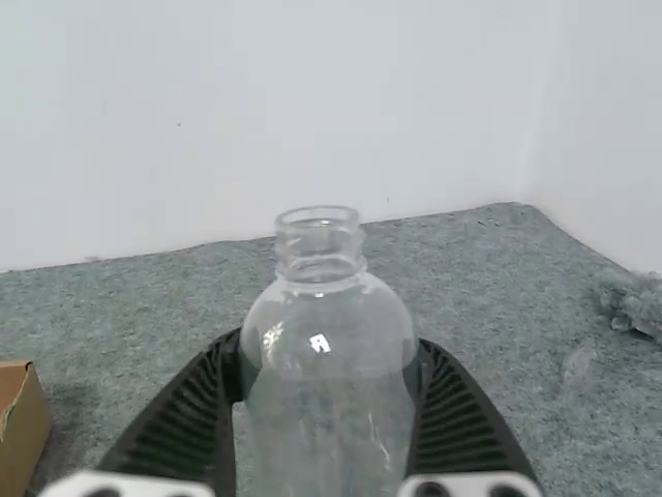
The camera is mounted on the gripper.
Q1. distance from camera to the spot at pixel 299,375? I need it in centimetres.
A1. 10.9

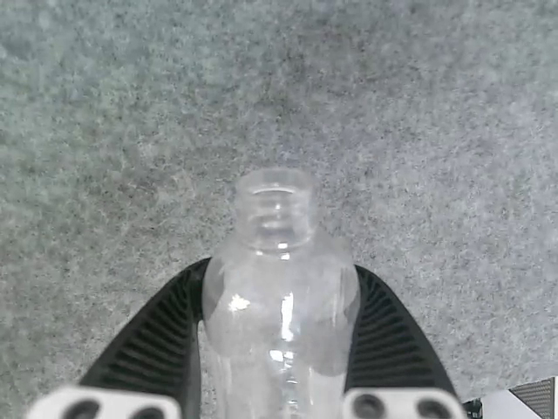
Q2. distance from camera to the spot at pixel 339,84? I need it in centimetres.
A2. 21.3

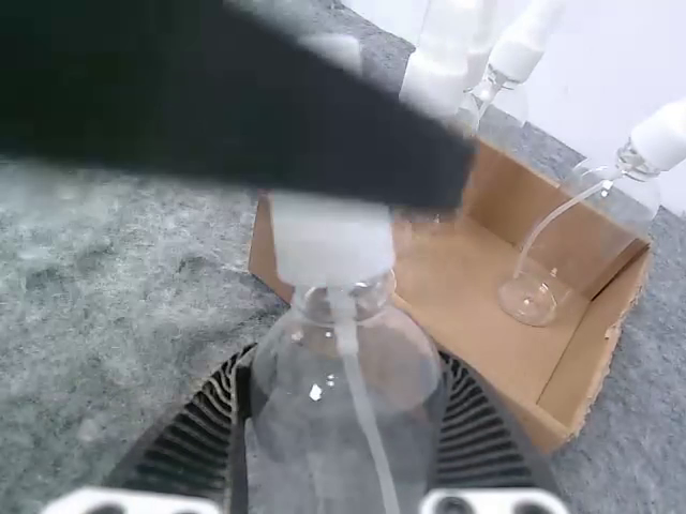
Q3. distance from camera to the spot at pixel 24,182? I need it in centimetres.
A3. 25.3

